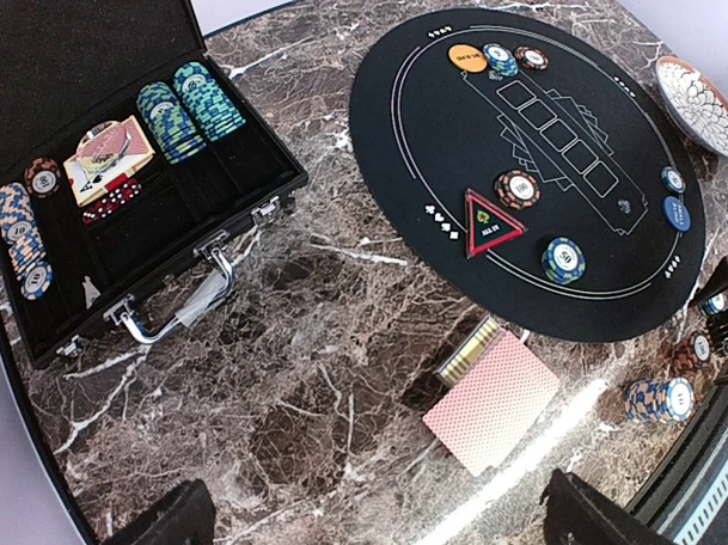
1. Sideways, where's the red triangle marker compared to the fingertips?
11.1 centimeters to the right
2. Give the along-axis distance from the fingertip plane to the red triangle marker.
30.0 centimeters
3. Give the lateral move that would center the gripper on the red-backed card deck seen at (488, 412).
8.6 centimeters to the right
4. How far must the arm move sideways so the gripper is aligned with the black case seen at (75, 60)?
29.4 centimeters to the left
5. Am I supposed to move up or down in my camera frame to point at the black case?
Up
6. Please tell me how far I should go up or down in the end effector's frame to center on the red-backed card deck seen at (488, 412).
11.6 centimeters down
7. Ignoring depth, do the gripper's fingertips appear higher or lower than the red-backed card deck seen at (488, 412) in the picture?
Lower
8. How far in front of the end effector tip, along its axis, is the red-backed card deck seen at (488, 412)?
16.5 centimeters
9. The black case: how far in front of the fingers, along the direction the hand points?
29.0 centimeters
